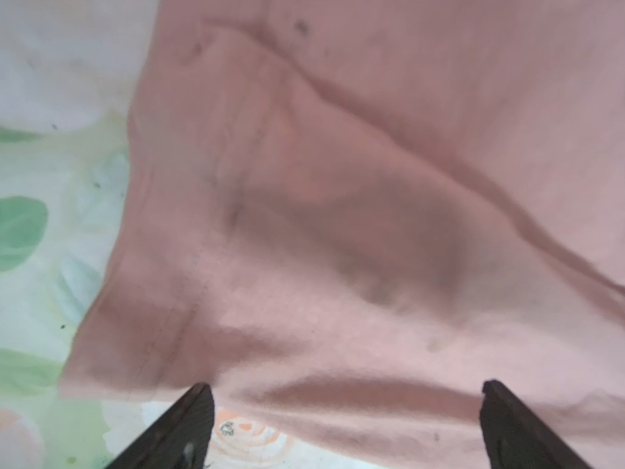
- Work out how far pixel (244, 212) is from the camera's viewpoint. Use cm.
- approximately 10.7 cm
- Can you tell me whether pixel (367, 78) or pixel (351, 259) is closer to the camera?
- pixel (367, 78)
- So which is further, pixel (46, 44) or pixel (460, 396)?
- pixel (460, 396)
